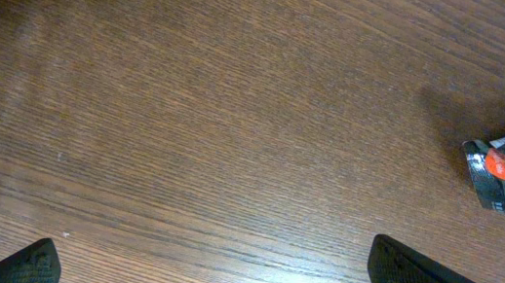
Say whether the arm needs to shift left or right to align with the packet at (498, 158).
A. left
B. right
B
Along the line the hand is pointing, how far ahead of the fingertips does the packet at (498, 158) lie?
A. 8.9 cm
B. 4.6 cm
A
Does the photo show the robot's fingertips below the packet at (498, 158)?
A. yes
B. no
A
